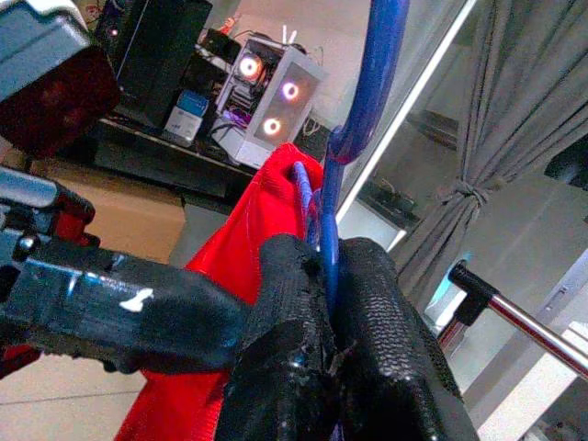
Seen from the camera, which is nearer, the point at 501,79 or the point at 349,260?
the point at 349,260

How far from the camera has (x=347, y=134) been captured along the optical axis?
0.069 meters

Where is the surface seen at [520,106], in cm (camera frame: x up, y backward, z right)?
(29.6, -100.2, 62.4)

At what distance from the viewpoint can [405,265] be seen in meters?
1.190

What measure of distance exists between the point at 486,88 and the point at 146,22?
941 millimetres

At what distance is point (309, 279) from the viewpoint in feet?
0.231

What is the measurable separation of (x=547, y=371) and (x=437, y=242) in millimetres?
463

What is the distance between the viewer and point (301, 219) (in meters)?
0.130

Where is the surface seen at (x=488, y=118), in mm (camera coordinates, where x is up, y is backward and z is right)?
(270, -1028, 549)

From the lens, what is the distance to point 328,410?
58mm

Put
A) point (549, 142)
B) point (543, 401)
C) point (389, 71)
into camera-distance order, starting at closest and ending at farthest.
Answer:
point (389, 71)
point (543, 401)
point (549, 142)

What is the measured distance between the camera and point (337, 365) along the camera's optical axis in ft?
0.197

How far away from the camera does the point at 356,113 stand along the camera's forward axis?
66 millimetres

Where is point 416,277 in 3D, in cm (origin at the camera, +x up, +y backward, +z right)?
(-20.0, -114.2, 38.5)

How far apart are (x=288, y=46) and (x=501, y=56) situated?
63.7 cm

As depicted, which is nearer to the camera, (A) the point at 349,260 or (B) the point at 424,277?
(A) the point at 349,260

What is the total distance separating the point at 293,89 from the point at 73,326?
1.222m

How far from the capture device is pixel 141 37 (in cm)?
95.8

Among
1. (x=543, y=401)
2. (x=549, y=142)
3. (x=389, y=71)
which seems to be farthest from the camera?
(x=549, y=142)

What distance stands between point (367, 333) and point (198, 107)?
1.282 metres

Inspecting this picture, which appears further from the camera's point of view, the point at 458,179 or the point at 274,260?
the point at 458,179

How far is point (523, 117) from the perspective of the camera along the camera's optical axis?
1003 mm

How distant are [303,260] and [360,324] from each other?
19mm
